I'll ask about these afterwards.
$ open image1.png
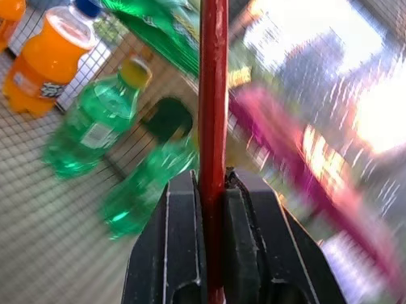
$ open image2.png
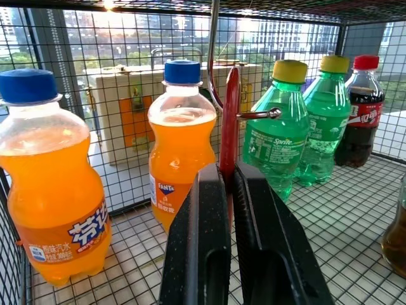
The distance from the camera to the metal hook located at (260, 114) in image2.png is 8 centimeters.
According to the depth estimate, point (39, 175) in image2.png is 15 centimeters from the camera.
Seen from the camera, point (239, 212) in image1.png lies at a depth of 7 centimeters.
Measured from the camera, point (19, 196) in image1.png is 29 centimeters away.
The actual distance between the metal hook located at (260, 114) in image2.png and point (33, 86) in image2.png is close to 14 centimeters.
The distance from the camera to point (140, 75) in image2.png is 37 centimeters.
